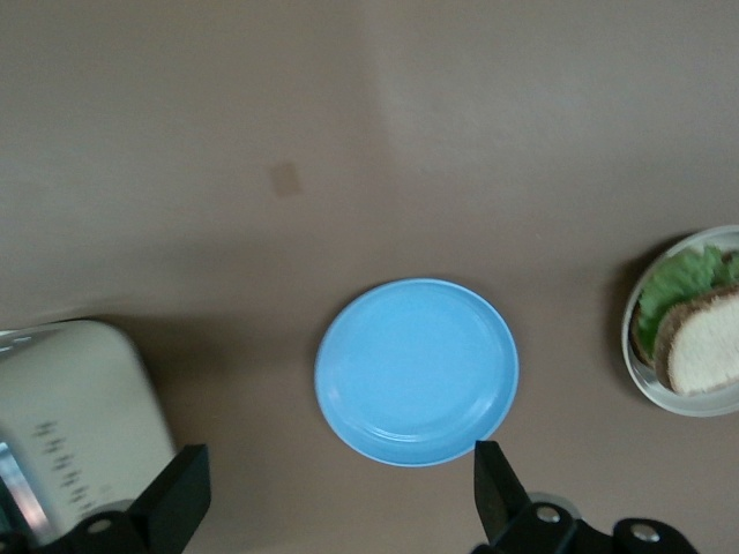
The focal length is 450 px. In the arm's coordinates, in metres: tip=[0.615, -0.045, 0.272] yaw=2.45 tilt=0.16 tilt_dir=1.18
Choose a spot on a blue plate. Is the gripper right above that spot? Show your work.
Blue plate: at (417, 362)
Where the gripper would land: (349, 279)
Gap right in the picture ~ 0.066 m
Gap up in the picture ~ -0.087 m
Picture right, in the arm's axes = (cos(yaw), sin(yaw)) = (cos(2.45), sin(2.45)) = (-0.770, 0.638)
Picture up, in the arm's axes = (-sin(yaw), cos(yaw)) = (-0.638, -0.770)
Move = gap right * picture right + gap up * picture up = 0.066 * (-0.770, 0.638) + (-0.087) * (-0.638, -0.770) = (0.005, 0.109) m
Goal = tip + move = (0.615, -0.045) + (0.005, 0.109) = (0.620, 0.064) m
Distance to move = sqrt(0.005**2 + 0.109**2) = 0.109 m
Lined up (within 0.02 m)? 0.109 >= 0.02, so no
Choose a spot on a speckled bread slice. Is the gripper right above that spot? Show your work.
Speckled bread slice: at (696, 346)
Where the gripper would land: (349, 279)
Gap right in the picture ~ 0.316 m
Gap up in the picture ~ -0.059 m
Picture right, in the arm's axes = (cos(yaw), sin(yaw)) = (cos(2.45), sin(2.45)) = (-0.770, 0.638)
Picture up, in the arm's axes = (-sin(yaw), cos(yaw)) = (-0.638, -0.770)
Move = gap right * picture right + gap up * picture up = 0.316 * (-0.770, 0.638) + (-0.059) * (-0.638, -0.770) = (-0.206, 0.247) m
Goal = tip + move = (0.615, -0.045) + (-0.206, 0.247) = (0.409, 0.202) m
Distance to move = sqrt((-0.206)**2 + 0.247**2) = 0.322 m
Lined up (within 0.02 m)? 0.322 >= 0.02, so no
